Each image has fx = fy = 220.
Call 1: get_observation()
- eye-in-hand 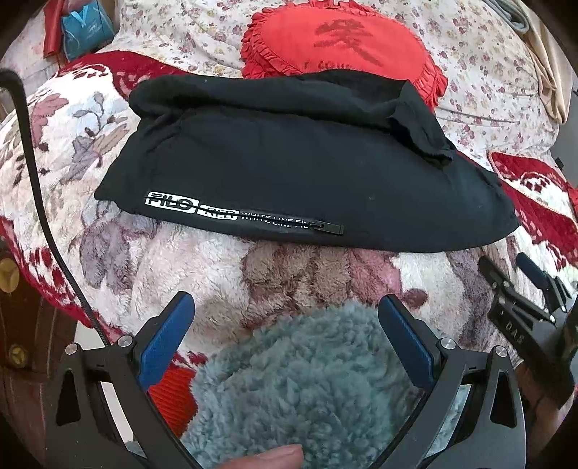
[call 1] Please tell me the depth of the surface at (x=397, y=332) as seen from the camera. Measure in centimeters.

Roughly 8.5 centimetres

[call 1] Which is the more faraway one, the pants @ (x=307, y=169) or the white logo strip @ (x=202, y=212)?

The pants

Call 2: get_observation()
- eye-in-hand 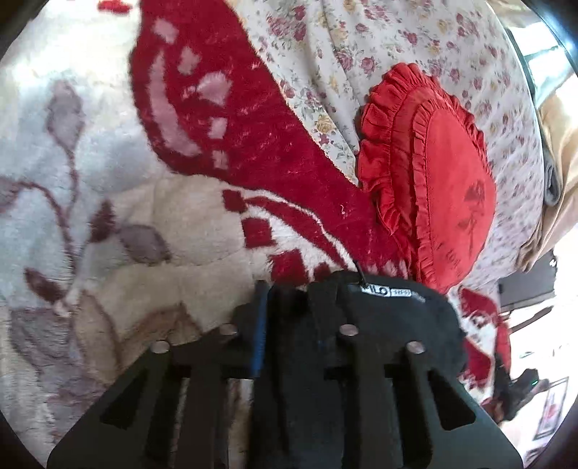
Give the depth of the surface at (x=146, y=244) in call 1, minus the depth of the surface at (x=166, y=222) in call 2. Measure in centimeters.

4.2 centimetres

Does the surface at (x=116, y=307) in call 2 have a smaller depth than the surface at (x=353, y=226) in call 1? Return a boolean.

True

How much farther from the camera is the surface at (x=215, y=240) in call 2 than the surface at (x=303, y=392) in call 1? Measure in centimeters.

4.1 centimetres

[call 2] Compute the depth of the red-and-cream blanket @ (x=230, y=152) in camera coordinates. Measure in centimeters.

Roughly 15.0 centimetres

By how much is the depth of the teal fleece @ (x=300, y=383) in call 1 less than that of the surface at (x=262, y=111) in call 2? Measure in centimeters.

7.7 centimetres

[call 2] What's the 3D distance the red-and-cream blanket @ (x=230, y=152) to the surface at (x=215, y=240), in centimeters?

Roughly 6.9 centimetres

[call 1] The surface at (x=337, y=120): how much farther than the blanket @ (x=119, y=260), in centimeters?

Roughly 8.2 centimetres

